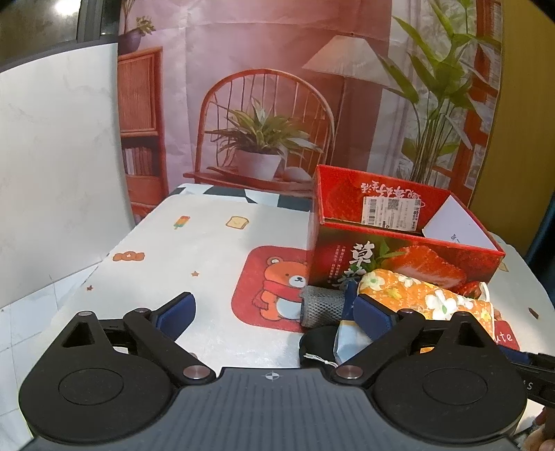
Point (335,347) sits 25.7 centimeters from the camera.
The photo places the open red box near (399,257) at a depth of 30.2 centimeters.
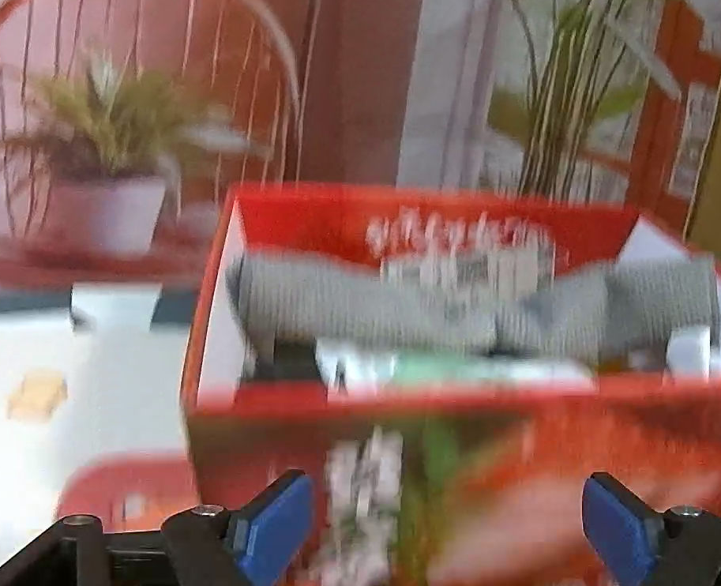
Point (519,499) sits 21.3 centimeters from the camera.
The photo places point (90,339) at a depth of 43.8 centimeters.
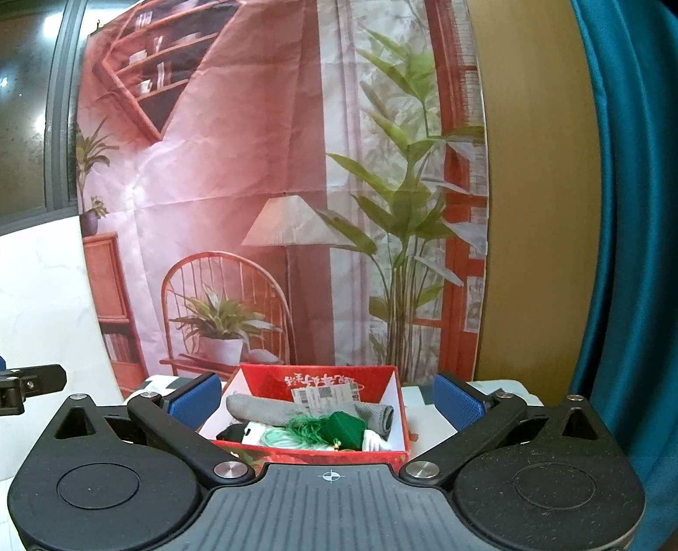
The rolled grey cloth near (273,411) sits 49.6 centimeters from the camera.
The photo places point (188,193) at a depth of 77.6 centimeters.
